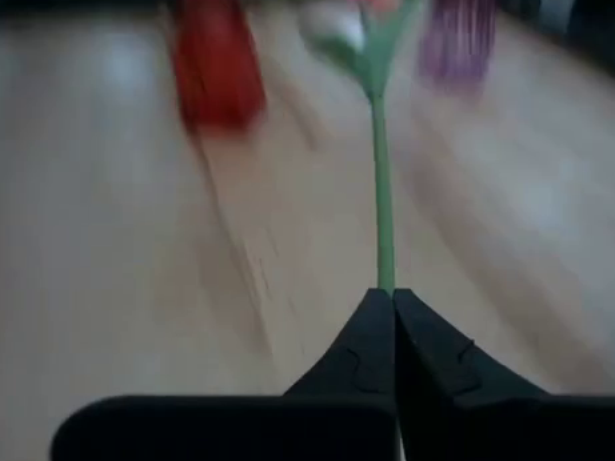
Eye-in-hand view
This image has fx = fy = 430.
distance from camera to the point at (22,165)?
Maybe 11.8 inches.
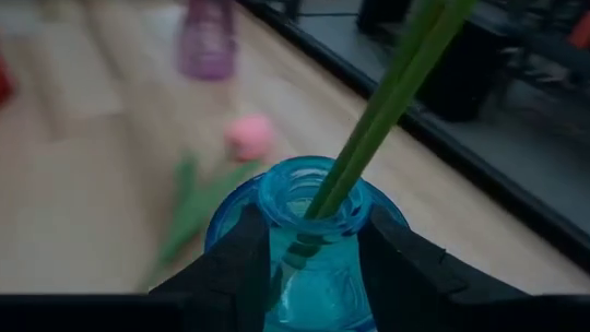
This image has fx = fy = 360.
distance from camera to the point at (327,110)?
Maybe 15.2 inches.
